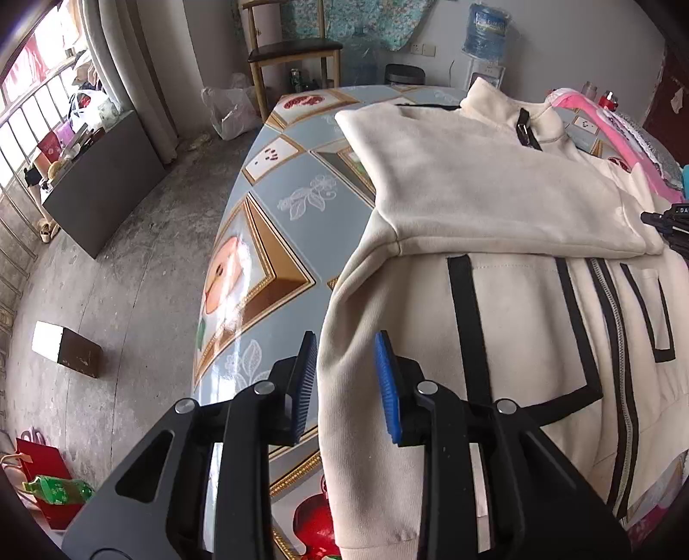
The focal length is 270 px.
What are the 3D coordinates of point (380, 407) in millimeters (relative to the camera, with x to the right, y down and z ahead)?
(18, 71, 127)

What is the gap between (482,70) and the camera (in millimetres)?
1114

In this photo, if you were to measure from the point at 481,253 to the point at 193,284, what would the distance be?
79.9 centimetres

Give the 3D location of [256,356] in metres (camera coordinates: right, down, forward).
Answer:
(-0.056, 0.051, 0.153)

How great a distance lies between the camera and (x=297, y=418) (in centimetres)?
6.9

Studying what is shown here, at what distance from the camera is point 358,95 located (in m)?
0.34

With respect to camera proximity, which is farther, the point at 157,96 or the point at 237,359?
the point at 157,96

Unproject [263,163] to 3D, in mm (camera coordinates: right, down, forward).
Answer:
(-92, -122, 264)

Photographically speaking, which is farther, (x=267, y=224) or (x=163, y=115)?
(x=163, y=115)

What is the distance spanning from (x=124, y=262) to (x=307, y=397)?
111.8 centimetres

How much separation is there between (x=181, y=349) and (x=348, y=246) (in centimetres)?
68.3

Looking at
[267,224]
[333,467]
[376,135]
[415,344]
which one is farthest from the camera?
[376,135]

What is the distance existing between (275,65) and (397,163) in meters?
1.60

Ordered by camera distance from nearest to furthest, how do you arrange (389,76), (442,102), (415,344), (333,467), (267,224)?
(333,467), (415,344), (267,224), (442,102), (389,76)

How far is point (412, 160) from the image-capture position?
216mm

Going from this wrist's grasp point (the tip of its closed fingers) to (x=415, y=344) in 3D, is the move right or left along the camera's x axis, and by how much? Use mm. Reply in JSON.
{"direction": "right", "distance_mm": 41}

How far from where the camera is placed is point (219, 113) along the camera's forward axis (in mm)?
1056

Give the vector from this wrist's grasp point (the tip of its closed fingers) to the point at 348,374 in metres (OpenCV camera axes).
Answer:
(0.001, 0.018, 0.000)

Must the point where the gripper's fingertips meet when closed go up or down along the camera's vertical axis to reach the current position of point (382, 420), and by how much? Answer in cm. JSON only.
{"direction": "down", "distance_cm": 4.2}

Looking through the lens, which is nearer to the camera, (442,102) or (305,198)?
(305,198)

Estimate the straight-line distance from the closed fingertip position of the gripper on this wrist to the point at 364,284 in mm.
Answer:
46

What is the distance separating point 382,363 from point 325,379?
0.05 m

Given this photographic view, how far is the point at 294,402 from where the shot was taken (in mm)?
73

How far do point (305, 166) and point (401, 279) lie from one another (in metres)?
0.15

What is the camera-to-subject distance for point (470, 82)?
122.3 centimetres

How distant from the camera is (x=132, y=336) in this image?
637 millimetres

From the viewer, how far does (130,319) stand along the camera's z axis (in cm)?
66.6
